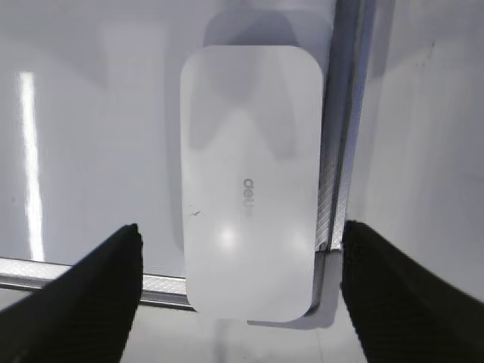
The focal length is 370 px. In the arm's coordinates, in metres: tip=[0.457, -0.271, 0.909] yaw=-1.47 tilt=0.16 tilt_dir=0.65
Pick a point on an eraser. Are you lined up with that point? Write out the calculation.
Eraser: pixel (249, 181)
Going straight down, the gripper lands at: (247, 186)
Gap right in the image ≈ 0.001 m
Gap up in the image ≈ 0.003 m
Image right, in the arm's axes = (cos(yaw), sin(yaw)) = (cos(-1.47), sin(-1.47)) = (0.101, -0.995)
Image up, in the arm's axes = (-sin(yaw), cos(yaw)) = (0.995, 0.101)
Move = gap right × image right + gap up × image up = 0.001 × (0.101, -0.995) + 0.003 × (0.995, 0.101) = (0.003, -0.001) m
New position = tip + move = (0.457, -0.271) + (0.003, -0.001) = (0.460, -0.272) m
Length of the move = √(0.003² + (-0.001)²) = 0.003 m
Lined up (within 0.02 m)? 0.003 < 0.02, so yes
